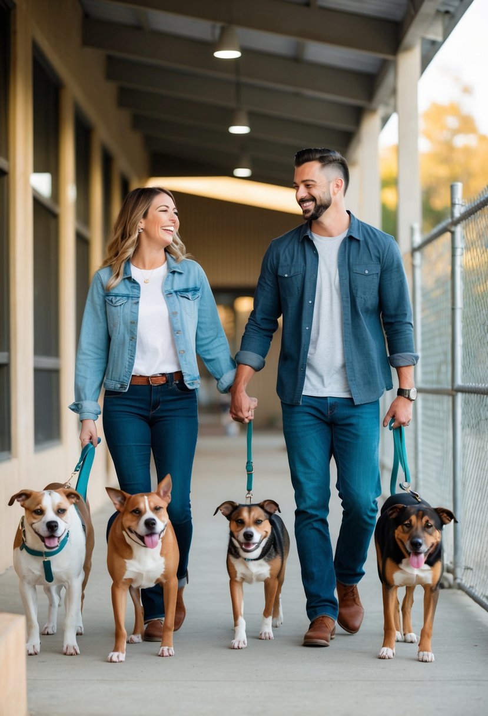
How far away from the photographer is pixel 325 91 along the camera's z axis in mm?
10891

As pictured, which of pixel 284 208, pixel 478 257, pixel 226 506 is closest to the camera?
pixel 226 506

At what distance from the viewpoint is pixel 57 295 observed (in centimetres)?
898

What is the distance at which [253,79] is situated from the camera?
11.0 meters

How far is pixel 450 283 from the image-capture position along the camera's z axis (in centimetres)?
602

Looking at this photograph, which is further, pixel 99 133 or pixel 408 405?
pixel 99 133

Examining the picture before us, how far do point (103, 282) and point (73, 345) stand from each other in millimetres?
5212

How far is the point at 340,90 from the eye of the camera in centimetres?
1095

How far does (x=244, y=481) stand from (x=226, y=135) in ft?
18.3

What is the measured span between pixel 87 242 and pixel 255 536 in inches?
279

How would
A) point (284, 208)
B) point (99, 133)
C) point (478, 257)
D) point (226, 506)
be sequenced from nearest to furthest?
point (226, 506) → point (478, 257) → point (99, 133) → point (284, 208)

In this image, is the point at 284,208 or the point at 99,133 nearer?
the point at 99,133

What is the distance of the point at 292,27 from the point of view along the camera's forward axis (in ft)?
29.2

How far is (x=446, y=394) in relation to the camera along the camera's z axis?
19.7ft

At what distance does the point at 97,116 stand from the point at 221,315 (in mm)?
11370

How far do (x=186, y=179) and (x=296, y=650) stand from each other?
14.9 meters

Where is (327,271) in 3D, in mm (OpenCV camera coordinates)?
(386, -401, 4527)

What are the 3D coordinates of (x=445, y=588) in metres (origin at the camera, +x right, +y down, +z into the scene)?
(1.20, 1.37, 5.84)

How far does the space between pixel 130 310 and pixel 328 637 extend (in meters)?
1.73

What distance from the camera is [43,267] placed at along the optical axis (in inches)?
332

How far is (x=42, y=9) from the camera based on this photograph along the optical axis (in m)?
7.82

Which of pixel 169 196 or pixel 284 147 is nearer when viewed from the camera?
pixel 169 196

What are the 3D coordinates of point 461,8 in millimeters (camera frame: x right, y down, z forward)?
(1765, -2839, 7969)
